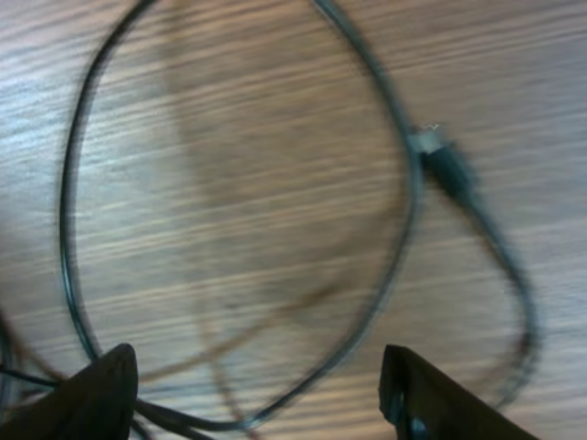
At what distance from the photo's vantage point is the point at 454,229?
134mm

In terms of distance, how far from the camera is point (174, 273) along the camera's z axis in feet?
0.46

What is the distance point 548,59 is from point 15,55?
16.8 cm

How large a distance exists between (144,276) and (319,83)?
0.296ft

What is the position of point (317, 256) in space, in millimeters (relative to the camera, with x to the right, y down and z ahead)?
(8, 12, 138)

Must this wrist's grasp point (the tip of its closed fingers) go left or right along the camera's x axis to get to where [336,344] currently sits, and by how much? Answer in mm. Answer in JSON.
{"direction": "right", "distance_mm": 23}

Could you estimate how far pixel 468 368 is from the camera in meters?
0.15

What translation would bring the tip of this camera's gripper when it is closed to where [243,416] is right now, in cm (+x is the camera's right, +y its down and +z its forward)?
(-1.2, 4.2, 5.9)

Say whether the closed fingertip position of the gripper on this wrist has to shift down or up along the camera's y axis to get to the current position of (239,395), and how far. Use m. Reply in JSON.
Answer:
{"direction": "down", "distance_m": 0.033}

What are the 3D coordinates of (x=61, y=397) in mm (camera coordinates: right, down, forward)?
(-39, 30, 63)

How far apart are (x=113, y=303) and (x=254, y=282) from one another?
55 mm

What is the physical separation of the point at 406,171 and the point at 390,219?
0.054ft

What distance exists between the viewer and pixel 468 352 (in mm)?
144

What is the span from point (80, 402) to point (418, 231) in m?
0.11

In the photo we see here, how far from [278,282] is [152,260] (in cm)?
4.6

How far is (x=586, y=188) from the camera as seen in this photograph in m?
0.13

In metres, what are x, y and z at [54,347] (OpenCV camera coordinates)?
(-0.094, 0.050, 0.149)

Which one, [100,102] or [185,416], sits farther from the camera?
[185,416]

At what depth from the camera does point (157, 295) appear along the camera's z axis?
0.14m

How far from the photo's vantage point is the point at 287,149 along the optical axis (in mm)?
130

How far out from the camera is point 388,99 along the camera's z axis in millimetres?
125

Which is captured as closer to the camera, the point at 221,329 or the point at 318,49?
the point at 318,49

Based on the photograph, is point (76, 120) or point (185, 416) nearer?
point (76, 120)

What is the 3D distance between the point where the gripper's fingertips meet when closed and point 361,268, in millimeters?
56

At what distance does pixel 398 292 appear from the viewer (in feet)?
0.46
